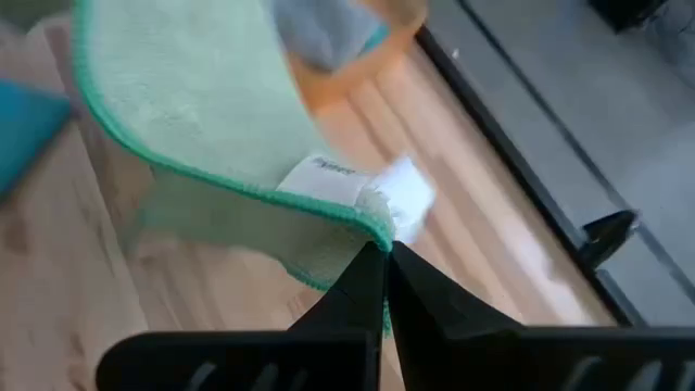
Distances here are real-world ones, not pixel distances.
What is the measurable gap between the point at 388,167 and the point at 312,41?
0.17 metres

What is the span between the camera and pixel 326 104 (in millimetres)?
415

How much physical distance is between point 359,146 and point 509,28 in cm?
208.7

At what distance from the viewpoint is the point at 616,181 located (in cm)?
172.9

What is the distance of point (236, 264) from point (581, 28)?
8.790 ft

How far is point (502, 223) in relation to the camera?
15.93 inches

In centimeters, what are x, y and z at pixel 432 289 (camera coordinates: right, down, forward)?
(1.6, 1.9, 7.3)

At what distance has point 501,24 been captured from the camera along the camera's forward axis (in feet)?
6.67

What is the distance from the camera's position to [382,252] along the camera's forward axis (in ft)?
0.31

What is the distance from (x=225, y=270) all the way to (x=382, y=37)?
0.32 m

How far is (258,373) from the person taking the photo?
36 mm

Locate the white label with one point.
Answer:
[325,177]

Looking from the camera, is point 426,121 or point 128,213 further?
point 426,121

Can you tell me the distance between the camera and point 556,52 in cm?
204.3

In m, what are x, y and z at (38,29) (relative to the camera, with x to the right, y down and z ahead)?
(-0.321, -0.170, 0.356)

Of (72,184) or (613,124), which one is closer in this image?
(72,184)

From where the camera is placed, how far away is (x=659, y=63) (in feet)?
7.34

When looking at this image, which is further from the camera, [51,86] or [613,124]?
[613,124]
